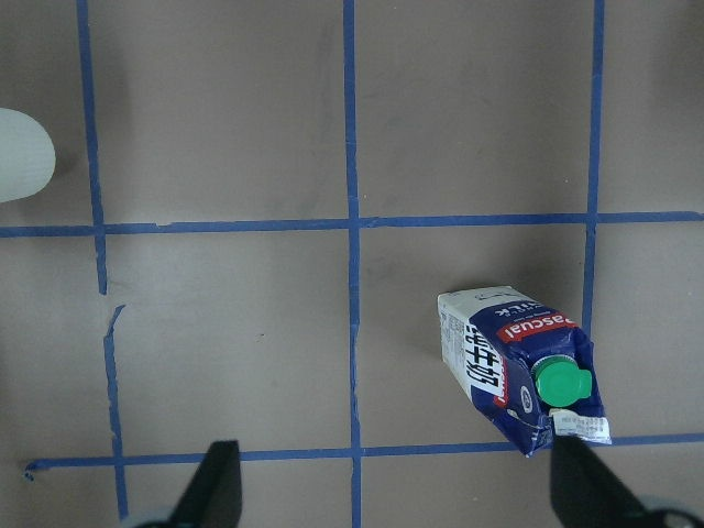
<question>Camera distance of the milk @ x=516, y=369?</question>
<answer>About 348 millimeters.</answer>
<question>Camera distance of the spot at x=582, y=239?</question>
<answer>About 511 millimeters.</answer>
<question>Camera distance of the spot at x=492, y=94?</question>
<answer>About 486 millimeters.</answer>
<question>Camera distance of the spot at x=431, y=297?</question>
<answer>About 513 millimeters.</answer>
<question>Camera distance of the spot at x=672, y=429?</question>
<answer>About 545 millimeters.</answer>
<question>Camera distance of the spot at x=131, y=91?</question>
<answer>About 471 millimeters.</answer>
